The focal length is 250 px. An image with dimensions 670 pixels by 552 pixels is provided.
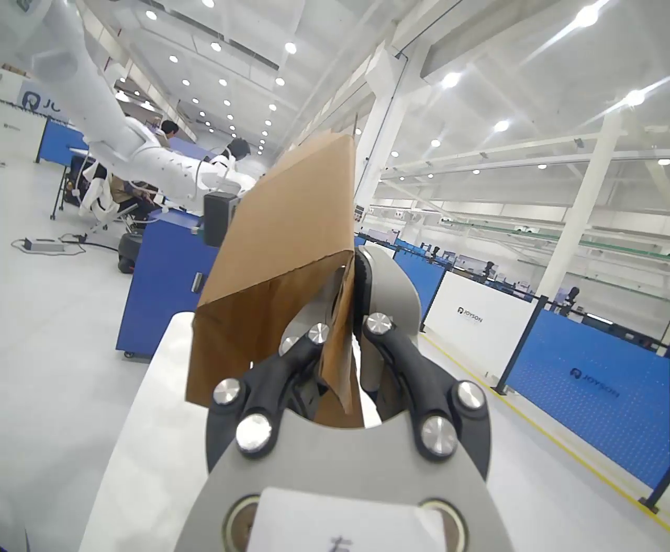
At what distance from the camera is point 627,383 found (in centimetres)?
202.7

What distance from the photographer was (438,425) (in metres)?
0.061

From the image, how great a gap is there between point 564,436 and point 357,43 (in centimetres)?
645.2

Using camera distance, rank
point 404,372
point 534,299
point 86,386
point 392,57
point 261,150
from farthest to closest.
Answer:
point 261,150, point 392,57, point 534,299, point 86,386, point 404,372

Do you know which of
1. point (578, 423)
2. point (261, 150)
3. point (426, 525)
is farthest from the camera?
point (261, 150)

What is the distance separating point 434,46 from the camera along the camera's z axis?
4234mm

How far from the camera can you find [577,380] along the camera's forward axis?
235.6cm

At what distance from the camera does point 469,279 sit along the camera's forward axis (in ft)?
12.054

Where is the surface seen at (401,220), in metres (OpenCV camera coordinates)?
(1.521, -1.241, 7.083)

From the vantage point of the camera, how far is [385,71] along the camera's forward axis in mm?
4270

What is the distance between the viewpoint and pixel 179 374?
0.483 meters

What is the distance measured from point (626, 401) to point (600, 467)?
622 mm

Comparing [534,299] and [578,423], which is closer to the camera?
[578,423]

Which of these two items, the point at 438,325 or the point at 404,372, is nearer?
the point at 404,372

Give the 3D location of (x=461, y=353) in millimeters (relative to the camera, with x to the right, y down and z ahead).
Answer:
(1592, 1241, 3531)

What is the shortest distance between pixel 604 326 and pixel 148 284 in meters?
3.777

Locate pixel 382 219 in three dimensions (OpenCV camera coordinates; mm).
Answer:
(1010, -1304, 7262)

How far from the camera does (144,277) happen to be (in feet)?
4.024

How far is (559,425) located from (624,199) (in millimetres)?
3756

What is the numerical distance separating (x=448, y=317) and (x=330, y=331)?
410.1 centimetres

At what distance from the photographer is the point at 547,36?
2.954m

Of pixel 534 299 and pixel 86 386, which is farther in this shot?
pixel 534 299

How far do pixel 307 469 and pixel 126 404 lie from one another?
1.602 m
